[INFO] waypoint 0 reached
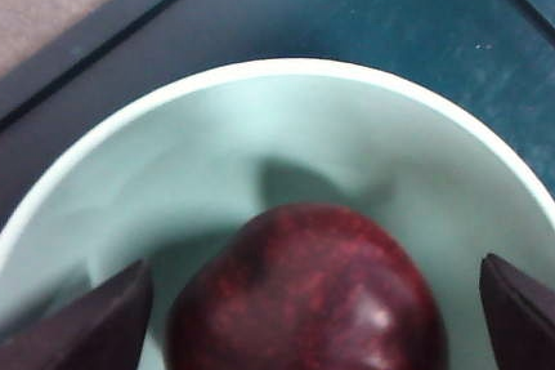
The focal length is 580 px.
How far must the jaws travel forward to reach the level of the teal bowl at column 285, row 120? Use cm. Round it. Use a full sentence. The approach-axis offset between the TCP and the teal bowl at column 285, row 120 is 3 cm.
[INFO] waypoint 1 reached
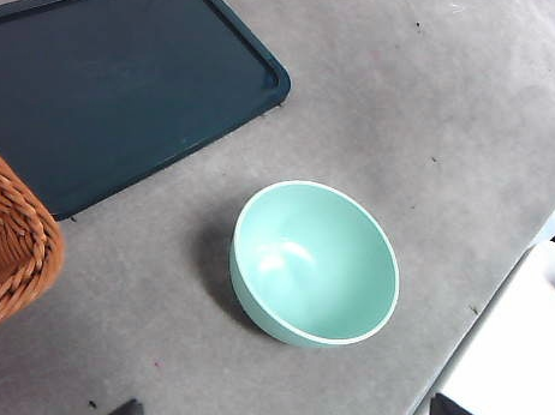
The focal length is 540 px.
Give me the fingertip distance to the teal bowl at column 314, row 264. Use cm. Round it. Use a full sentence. The separation between the fingertips and the teal bowl at column 314, row 264 measures 30 cm.
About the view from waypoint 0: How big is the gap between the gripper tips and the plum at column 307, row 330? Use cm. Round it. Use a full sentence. From the end effector fingertips to the plum at column 307, row 330 it is 2 cm.
